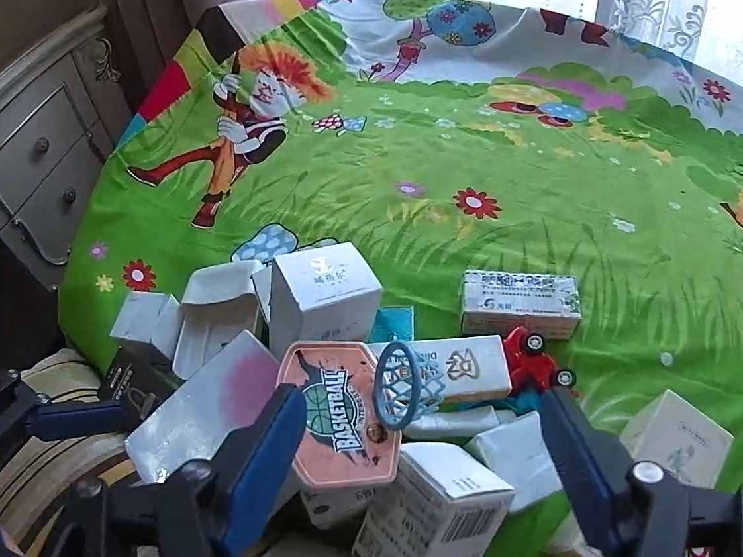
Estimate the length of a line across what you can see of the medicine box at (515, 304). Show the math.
Real size: about 7.3 cm
Edge pixels: (461, 301), (579, 309)
Size in the image = sqrt((579 - 461)^2 + (309 - 301)^2) = 118 px
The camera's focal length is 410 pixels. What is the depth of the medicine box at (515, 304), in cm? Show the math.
Depth = focal length * real size / size in the image = 410 * 7.3 / 118 = 25.4 cm
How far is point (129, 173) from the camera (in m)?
0.31
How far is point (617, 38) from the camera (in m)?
0.46
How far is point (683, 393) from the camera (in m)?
0.22
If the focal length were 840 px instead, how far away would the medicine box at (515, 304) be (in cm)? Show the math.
Depth = focal length * real size / size in the image = 840 * 7.3 / 118 = 52.0 cm
